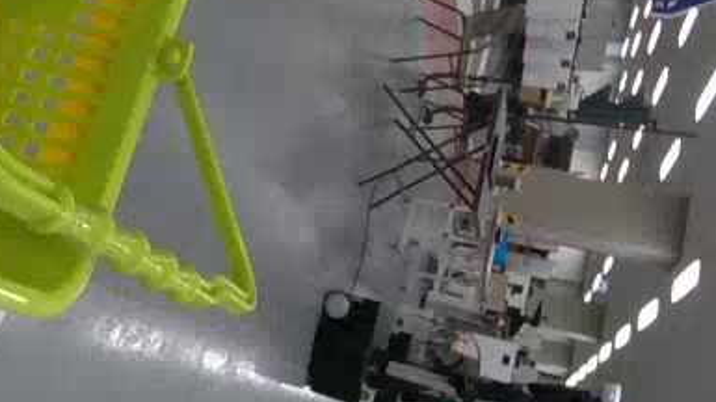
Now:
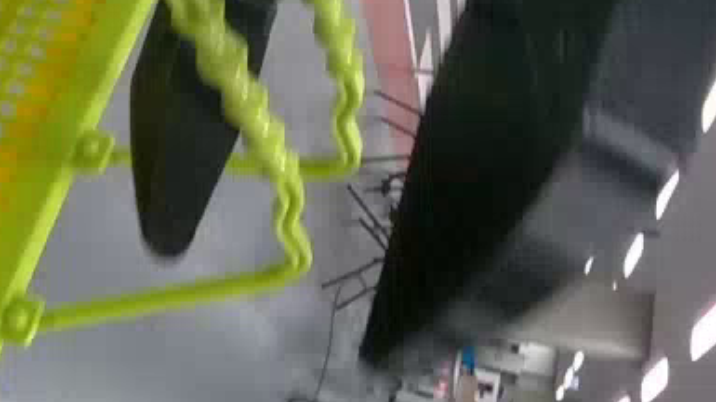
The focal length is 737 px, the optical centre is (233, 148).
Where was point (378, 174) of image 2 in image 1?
[414, 74]
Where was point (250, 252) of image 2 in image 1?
[289, 147]
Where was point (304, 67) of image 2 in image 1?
out of view
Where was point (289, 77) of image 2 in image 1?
out of view
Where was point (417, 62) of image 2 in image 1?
out of view
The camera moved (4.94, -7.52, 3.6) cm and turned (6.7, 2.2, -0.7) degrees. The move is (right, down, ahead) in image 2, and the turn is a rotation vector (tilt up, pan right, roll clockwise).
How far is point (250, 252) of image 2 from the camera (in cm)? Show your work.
In image 1: (289, 147)
Lens distortion: small
Corrected for the turn = (289, 147) rotated by (-6.7, -2.2, 0.7) degrees = (260, 234)
Parallax in y = 234 - 252 = -18 px
Pixels from centre = 234 - 148 = 86 px
Depth = (focal length * move down - pixels from centre * move ahead) / parallax = (737 * (-7.52) - 86 * 3.6) / (-18) = (-5542.24 - 309.6) / (-18) = -5851.84 / (-18) = 325.1 cm
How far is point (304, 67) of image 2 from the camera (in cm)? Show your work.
In image 1: out of view, so can't triangulate
Depth ≈ 368.5 cm
